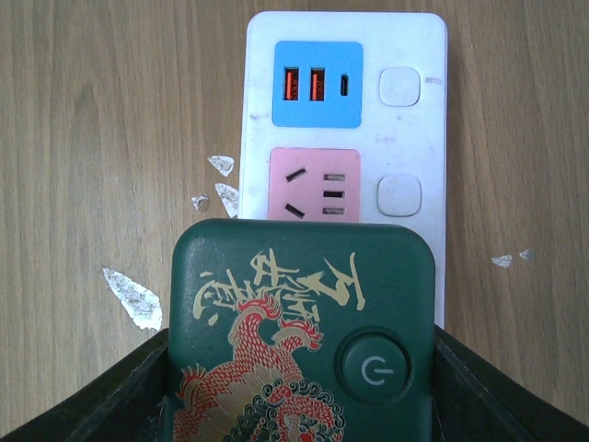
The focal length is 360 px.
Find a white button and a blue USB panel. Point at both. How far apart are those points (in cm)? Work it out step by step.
White button: at (400, 87), depth ≈ 13.5 cm
Blue USB panel: at (317, 85), depth ≈ 13.7 cm
Offset in the image plane ≈ 3.1 cm
Depth offset = 13.7 − 13.5 = 0.2 cm
Total distance = √(offset in the image plane² + depth offset²) = √(3.1² + 0.2²) = 3.1 cm
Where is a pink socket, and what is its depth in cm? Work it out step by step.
Position in the image: (313, 184)
Opposite edges: (269, 183), (360, 186)
Span in the image = √((360 − 269)² + (186 − 183)²) = 91 px
Real span ≈ 3.4 cm
Depth = focal length × real span / span in the image = 360 × 3.4 / 91 = 13.5 cm
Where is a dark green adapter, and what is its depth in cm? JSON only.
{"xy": [299, 342], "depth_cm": 7.3}
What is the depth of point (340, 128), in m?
0.135
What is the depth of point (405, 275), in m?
0.074
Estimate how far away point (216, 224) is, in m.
0.078
